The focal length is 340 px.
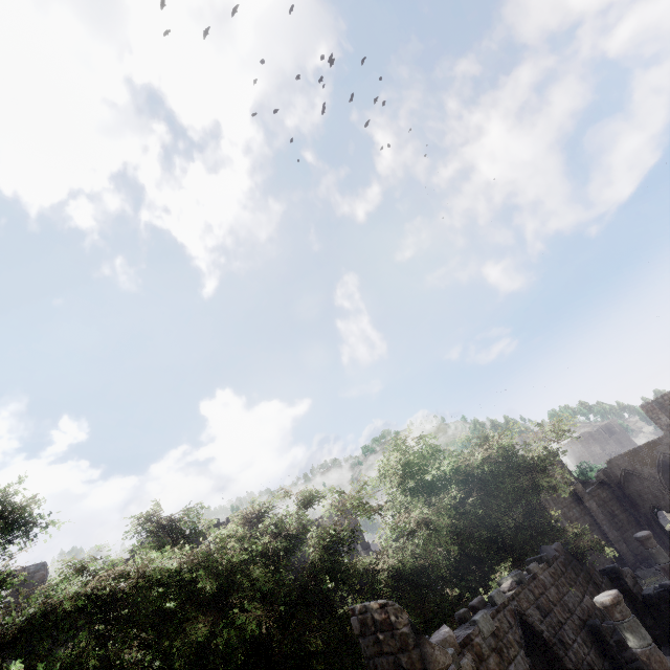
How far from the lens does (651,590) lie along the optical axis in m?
14.1

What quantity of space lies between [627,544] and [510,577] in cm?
3653

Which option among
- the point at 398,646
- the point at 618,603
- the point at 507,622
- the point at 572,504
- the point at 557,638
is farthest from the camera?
the point at 572,504

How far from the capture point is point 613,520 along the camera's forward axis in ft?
117

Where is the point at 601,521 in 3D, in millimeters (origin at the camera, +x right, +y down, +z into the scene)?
(27737, 19454, 34875)

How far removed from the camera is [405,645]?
6.40m

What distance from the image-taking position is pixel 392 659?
6.53 metres

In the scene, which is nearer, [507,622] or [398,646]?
[398,646]

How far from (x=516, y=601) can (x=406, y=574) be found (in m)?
5.83

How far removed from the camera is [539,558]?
12.3 m

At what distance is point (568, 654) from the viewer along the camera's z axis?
31.2ft

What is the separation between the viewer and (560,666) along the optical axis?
30.2ft

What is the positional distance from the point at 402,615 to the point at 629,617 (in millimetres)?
5705

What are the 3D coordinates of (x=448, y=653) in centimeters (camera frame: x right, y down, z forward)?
(220, 617, 648)

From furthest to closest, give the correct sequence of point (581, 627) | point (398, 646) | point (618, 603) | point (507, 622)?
point (581, 627) → point (507, 622) → point (618, 603) → point (398, 646)

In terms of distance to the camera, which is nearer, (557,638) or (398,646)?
(398,646)

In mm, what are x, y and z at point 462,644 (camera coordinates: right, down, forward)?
(2877, 6998, 7578)

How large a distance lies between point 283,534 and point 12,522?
810 centimetres

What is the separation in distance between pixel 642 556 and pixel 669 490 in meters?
7.46

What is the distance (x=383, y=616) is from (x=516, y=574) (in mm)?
6342

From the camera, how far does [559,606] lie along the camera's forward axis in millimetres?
10781

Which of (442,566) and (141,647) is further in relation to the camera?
(442,566)

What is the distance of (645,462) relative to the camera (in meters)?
36.9
